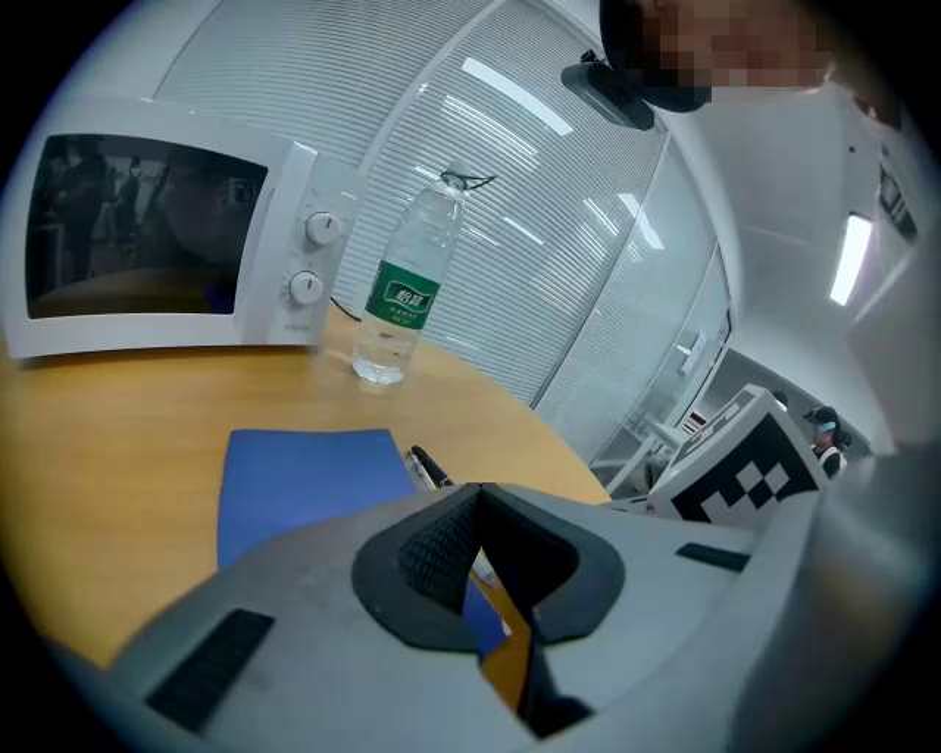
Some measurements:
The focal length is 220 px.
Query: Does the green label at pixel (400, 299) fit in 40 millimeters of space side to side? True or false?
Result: false
